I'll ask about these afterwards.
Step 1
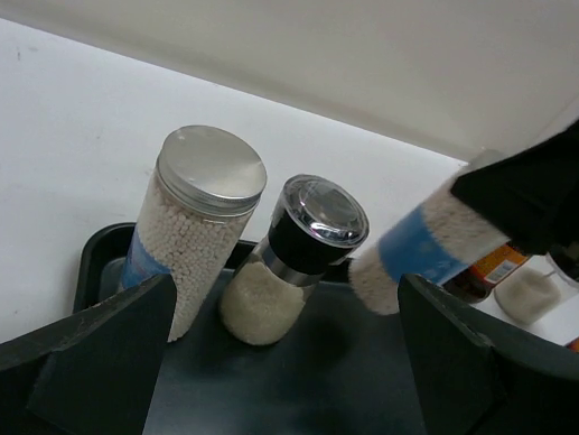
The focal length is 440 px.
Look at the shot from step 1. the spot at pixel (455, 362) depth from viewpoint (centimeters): 9.3
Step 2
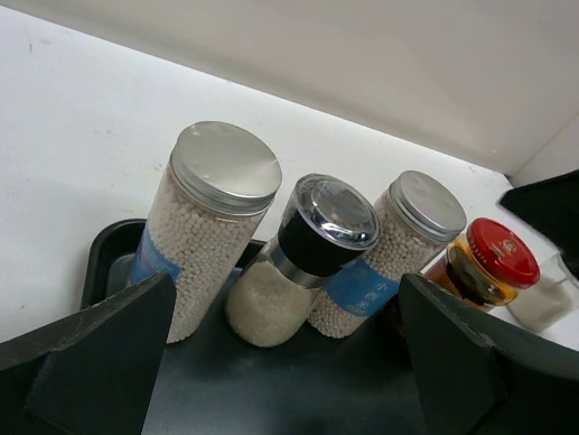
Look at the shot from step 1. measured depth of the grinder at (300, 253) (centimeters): 27.1
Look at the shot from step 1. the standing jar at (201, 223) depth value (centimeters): 22.6
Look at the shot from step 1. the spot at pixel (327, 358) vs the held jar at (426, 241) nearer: held jar at (426, 241)
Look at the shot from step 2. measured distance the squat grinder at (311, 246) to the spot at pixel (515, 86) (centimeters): 64.5
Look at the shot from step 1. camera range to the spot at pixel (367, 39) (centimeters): 63.5
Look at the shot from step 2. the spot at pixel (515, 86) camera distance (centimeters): 73.3
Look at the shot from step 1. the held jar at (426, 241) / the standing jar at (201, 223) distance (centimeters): 16.0
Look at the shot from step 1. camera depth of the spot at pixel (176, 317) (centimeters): 28.7
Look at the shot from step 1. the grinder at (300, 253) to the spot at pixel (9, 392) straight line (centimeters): 21.1
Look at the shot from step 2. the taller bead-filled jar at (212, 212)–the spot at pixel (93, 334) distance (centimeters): 12.7
